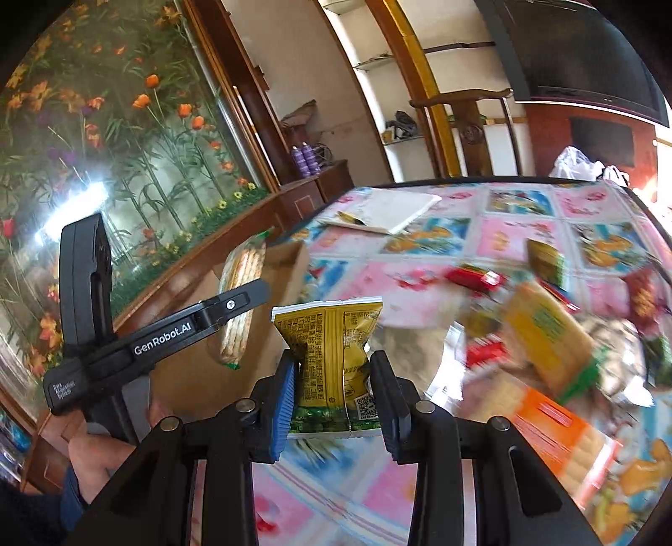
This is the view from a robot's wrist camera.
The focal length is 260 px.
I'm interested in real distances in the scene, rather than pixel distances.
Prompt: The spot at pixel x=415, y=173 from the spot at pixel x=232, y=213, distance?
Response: 43.8 inches

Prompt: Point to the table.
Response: x=521, y=219

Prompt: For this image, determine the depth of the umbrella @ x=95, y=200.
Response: not found

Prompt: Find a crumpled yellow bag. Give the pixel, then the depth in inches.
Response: x=332, y=353, 4.3 inches

